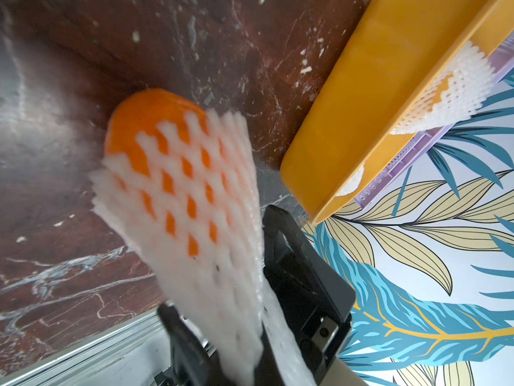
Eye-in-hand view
the yellow tray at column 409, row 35 side-to-side offset from the jaws:
0.10 meters to the right.
forward gap from the fingertips along the gripper's axis to the yellow tray:
0.09 meters.
